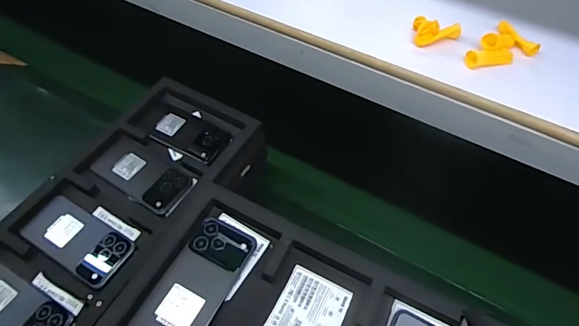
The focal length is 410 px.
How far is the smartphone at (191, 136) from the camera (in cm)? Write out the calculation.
Edge pixels: (160, 117), (222, 151)
Real size parallel to the image plane ≈ 12.1 cm
Apparent size = √((222 - 160)² + (151 - 117)²) = 71 px
Distance = focal length · real size / apparent size = 410 · 12.1 / 71 = 69.9 cm
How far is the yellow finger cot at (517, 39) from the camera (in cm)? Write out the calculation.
Edge pixels: (497, 24), (538, 52)
Real size parallel to the image plane ≈ 6.1 cm
Apparent size = √((538 - 497)² + (52 - 24)²) = 50 px
Distance = focal length · real size / apparent size = 410 · 6.1 / 50 = 50.0 cm
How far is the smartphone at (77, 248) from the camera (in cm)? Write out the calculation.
Edge pixels: (40, 210), (119, 267)
Real size parallel to the image plane ≈ 13.8 cm
Apparent size = √((119 - 40)² + (267 - 210)²) = 97 px
Distance = focal length · real size / apparent size = 410 · 13.8 / 97 = 58.3 cm
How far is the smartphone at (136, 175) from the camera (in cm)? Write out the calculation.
Edge pixels: (104, 151), (180, 200)
Real size parallel to the image plane ≈ 14.4 cm
Apparent size = √((180 - 104)² + (200 - 151)²) = 90 px
Distance = focal length · real size / apparent size = 410 · 14.4 / 90 = 65.6 cm
